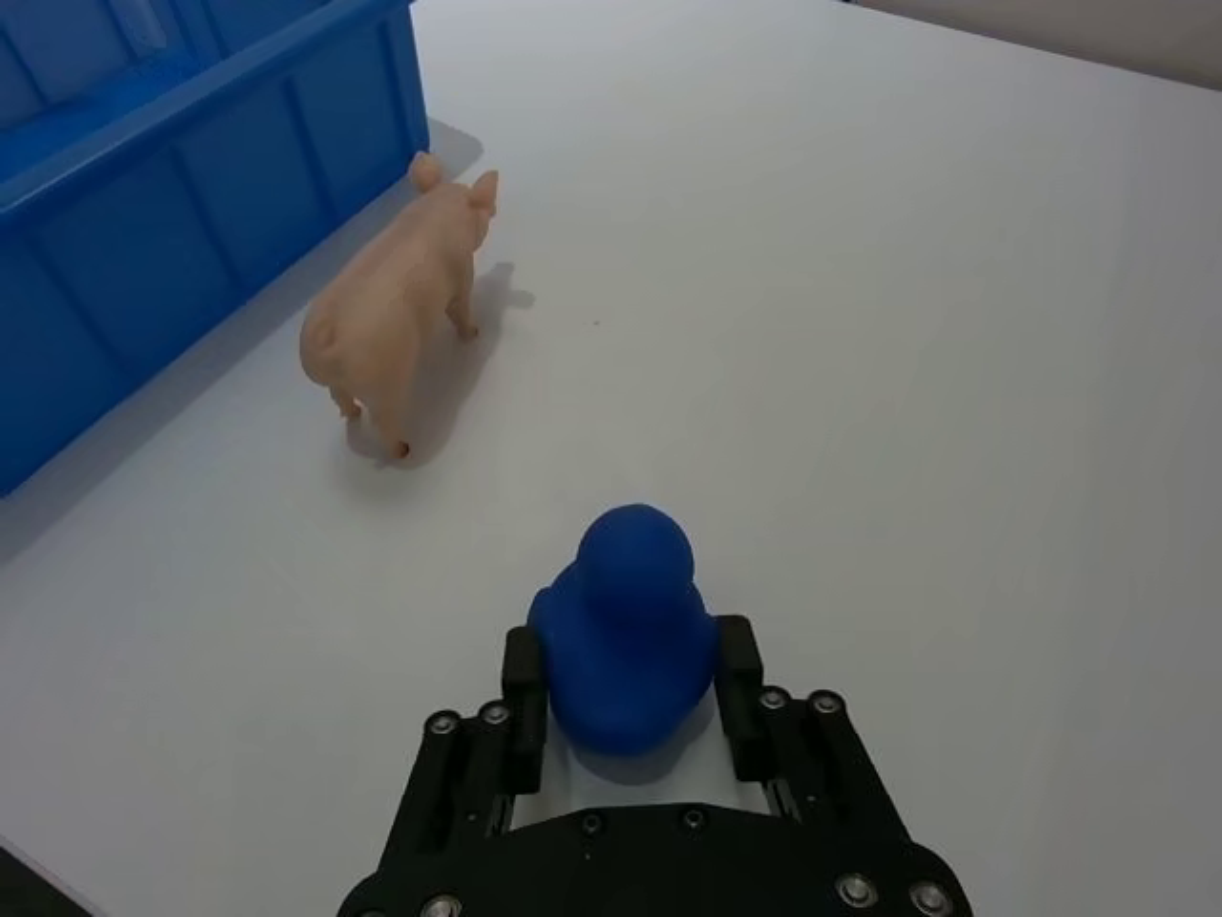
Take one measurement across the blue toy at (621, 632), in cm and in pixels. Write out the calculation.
Physical size ~ 3.7 cm
Opposite edges: (544, 654), (704, 610)
Apparent size = sqrt((704 - 544)**2 + (654 - 610)**2) = 166 px
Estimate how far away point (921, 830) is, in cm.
16.4
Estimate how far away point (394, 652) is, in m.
0.186
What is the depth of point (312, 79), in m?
0.242
